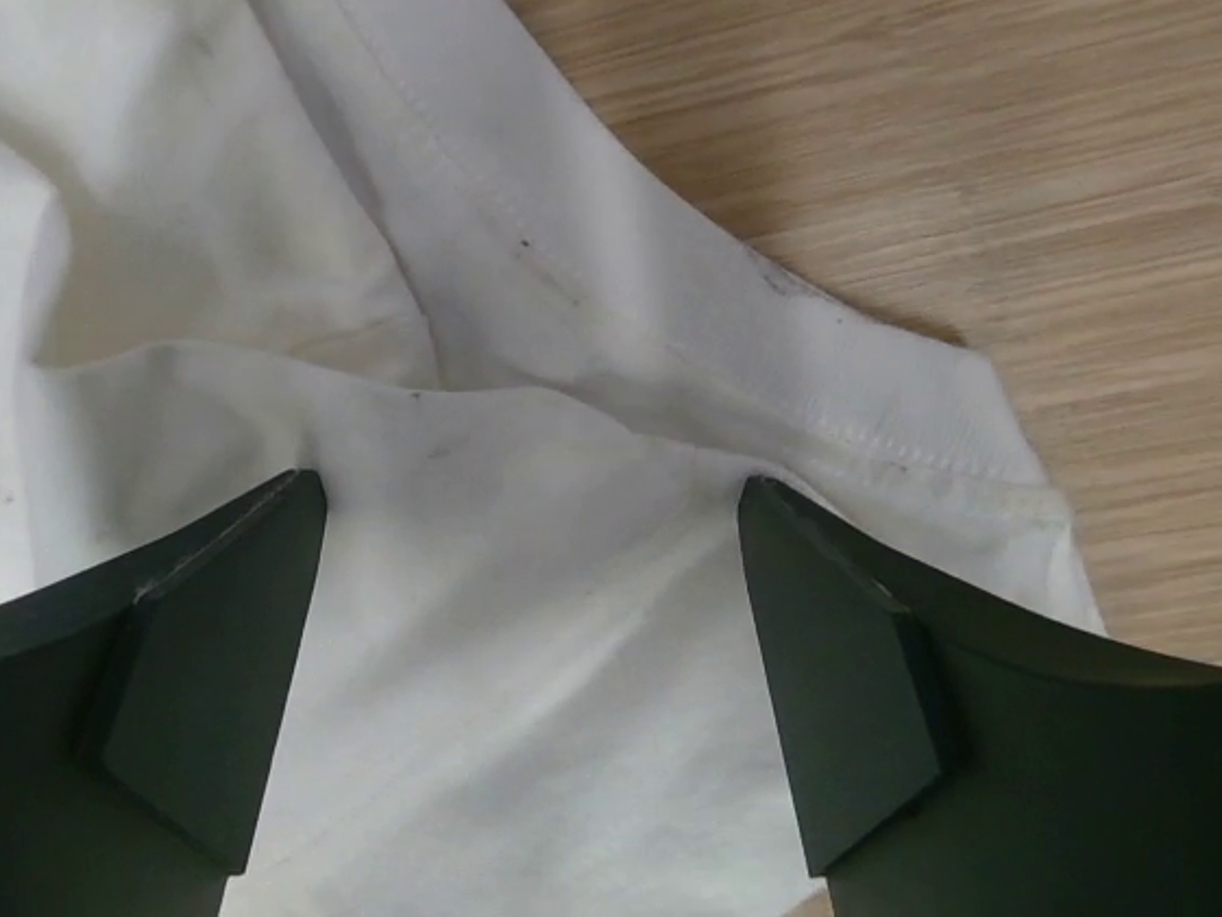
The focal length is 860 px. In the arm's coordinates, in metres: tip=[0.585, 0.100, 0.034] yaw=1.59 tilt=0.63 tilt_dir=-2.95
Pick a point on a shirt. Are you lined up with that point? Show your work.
Shirt: pixel (170, 133)
Where the gripper would land, going straight down: (526, 494)
Offset right in the picture ≈ -0.063 m
Offset up in the picture ≈ 0.060 m
Picture right, in the arm's axes = (cos(yaw), sin(yaw)) = (cos(1.59), sin(1.59)) = (-0.019, 1.000)
Picture up, in the arm's axes = (-sin(yaw), cos(yaw)) = (-1.000, -0.019)
Move = offset right * picture right + offset up * picture up = -0.063 * (-0.019, 1.000) + 0.060 * (-1.000, -0.019) = (-0.059, -0.064) m
Target = tip + move = (0.585, 0.100) + (-0.059, -0.064) = (0.526, 0.036) m
Length of the move = sqrt((-0.059)^2 + (-0.064)^2) = 0.087 m
Lined up (within 0.02 m)? 0.087 >= 0.02, so no
